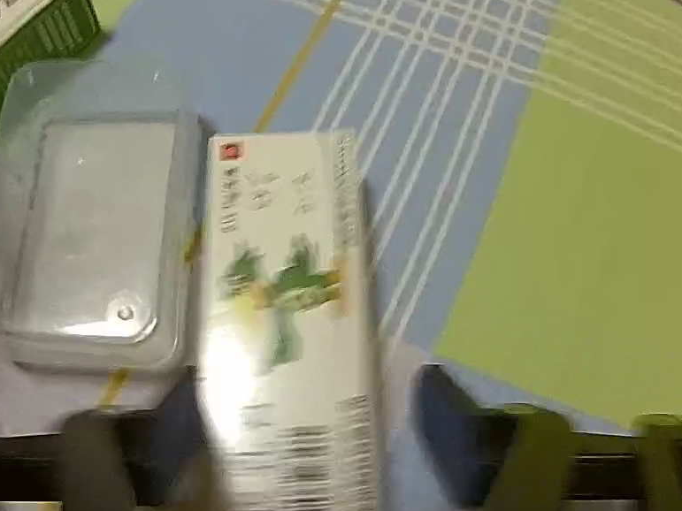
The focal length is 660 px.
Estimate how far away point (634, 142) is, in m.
0.202
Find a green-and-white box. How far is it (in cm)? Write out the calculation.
Position in the image: (288, 341)
Edge pixels: (200, 347), (373, 344)
Size in the image = √((373 − 200)² + (347 − 344)²) = 173 px
Physical size ≈ 3.6 cm
Depth = focal length × physical size ÷ size in the image = 660 × 3.6 ÷ 173 = 13.7 cm
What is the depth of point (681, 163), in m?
0.198
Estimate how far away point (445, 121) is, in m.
0.206
